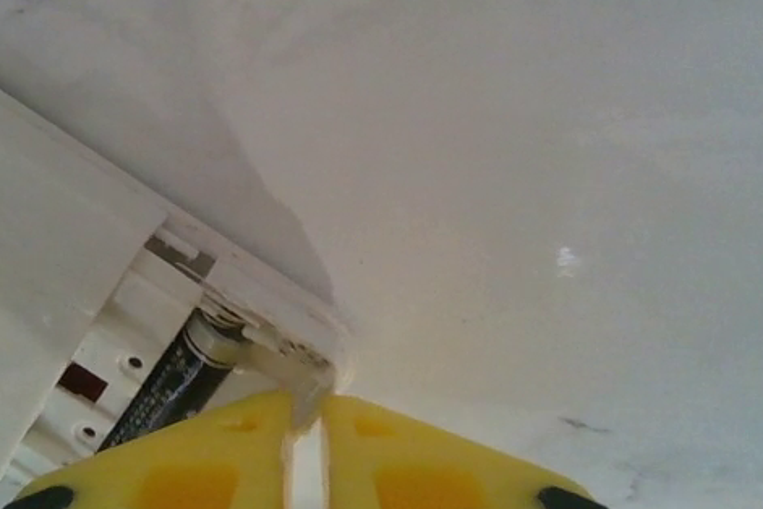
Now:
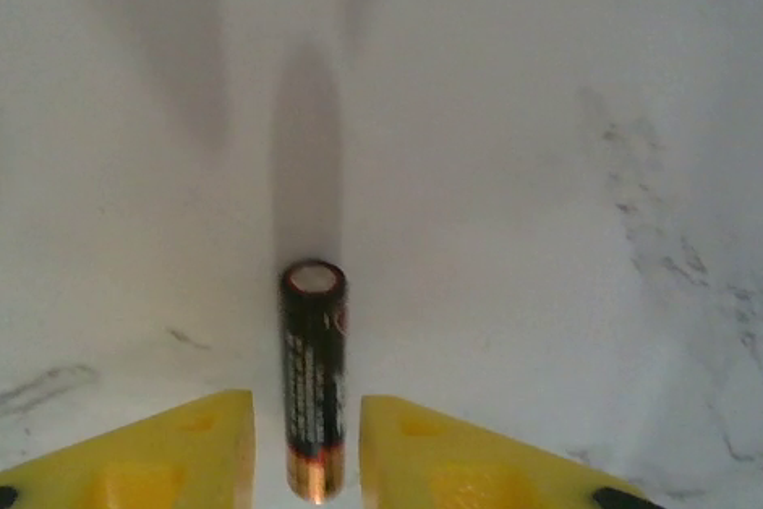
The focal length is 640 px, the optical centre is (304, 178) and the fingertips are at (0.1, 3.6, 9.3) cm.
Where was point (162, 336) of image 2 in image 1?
[559, 425]
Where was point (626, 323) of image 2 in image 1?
out of view
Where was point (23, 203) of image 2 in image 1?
[399, 331]
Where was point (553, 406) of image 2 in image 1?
out of view
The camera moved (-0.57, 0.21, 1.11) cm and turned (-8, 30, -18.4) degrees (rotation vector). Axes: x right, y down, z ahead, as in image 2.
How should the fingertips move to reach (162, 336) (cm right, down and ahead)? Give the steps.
Match in image 1: (559, 425)
Lens distortion: small, but the parallax is too slight for a reliable depth
Depth ~ 9.8 cm
Right of the camera = (x - centre x) * depth / focal length = (162 - 304) * 9.8 / 640 = -2.2 cm
Down from the camera = (y - centre y) * depth / focal length = (336 - 178) * 9.8 / 640 = 2.4 cm
Offset = (right, down, depth) - fingertips = (-2.2, 2.4, 9.8) - (0.1, 3.6, 9.3) = (-2.3, -1.2, 0.5) cm
Between the fingers? maybe
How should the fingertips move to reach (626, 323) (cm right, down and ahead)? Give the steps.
Match in image 1: out of view, so can't triangulate
Depth ~ 12.2 cm
Right of the camera = (x - centre x) * depth / focal length = (626 - 304) * 12.2 / 640 = 6.1 cm
Down from the camera = (y - centre y) * depth / focal length = (323 - 178) * 12.2 / 640 = 2.8 cm
Offset = (right, down, depth) - fingertips = (6.1, 2.8, 12.2) - (0.1, 3.6, 9.3) = (6.0, -0.8, 2.9) cm
Between the fingers? no
